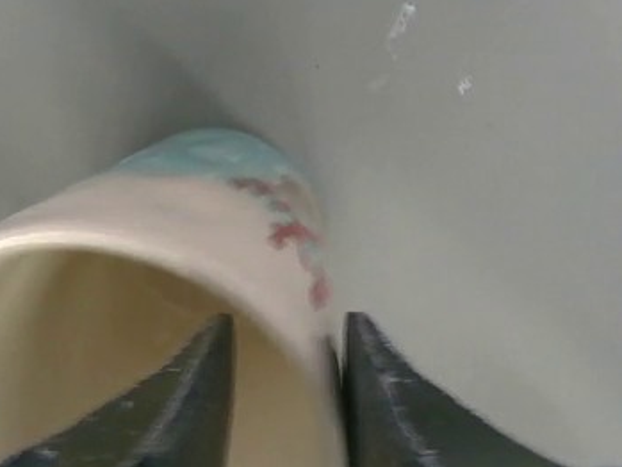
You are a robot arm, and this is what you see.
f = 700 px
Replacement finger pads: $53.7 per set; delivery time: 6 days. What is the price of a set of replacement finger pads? $53.7
how far away is the point at column 569, row 54 from the camera in this shot
(Unit: cm) No need to be exact. 23
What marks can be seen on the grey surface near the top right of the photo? There are a few small whitish scuffs or specks on it.
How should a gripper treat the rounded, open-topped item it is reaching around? Grip its wall gently and keep it steady so that it doesn't slip or crack.
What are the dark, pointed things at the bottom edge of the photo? The gripper's fingers
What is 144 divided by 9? 16
closer to camera: the point at column 25, row 425 or the cream cup at column 93, row 316? point at column 25, row 425
